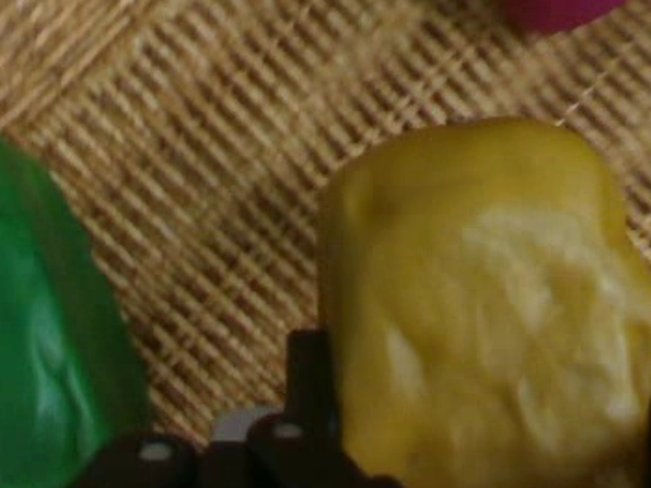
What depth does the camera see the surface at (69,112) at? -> That's 0.257 metres.
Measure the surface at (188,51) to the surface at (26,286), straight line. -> That's roughly 0.088 metres.
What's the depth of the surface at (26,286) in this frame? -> It's roughly 0.193 metres from the lens.
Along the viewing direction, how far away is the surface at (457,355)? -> The depth is 0.155 metres.
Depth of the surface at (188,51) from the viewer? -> Its depth is about 0.260 metres.
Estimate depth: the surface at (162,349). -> The camera is 0.254 metres from the surface at (162,349).
